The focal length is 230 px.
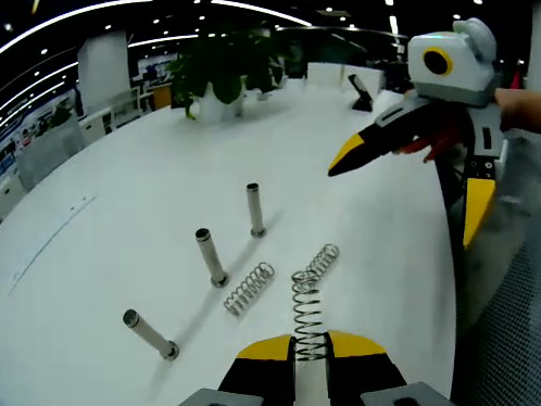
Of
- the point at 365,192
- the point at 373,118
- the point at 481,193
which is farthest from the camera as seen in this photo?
the point at 373,118

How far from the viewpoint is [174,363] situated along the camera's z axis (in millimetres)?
138

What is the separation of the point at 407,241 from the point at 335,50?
5372 mm

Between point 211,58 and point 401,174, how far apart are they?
1.700 ft

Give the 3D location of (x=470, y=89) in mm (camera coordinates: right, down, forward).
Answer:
(154, -101, 117)

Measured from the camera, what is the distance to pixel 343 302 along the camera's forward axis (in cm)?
17.4

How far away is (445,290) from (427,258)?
4.3 cm

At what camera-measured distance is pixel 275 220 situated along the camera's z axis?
0.267 meters

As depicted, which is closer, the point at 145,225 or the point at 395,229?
the point at 395,229

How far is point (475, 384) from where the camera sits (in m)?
0.088

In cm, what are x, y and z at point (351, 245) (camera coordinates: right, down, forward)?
(8.4, 4.4, 22.7)

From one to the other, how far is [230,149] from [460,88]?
15.90 inches

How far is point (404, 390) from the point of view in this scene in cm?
4.3

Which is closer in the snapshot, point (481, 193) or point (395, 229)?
point (481, 193)

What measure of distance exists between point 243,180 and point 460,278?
1.047 feet

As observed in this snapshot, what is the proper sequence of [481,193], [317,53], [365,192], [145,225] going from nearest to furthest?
[481,193] → [145,225] → [365,192] → [317,53]

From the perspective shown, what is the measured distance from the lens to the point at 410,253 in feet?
0.687

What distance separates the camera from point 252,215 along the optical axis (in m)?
0.235

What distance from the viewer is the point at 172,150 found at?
49.3 centimetres

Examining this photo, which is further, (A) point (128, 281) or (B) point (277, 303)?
(A) point (128, 281)

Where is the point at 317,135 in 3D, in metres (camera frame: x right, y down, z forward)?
(0.103, -0.156, 0.502)

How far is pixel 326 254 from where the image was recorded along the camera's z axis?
0.210 m

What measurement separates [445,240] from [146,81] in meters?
6.359
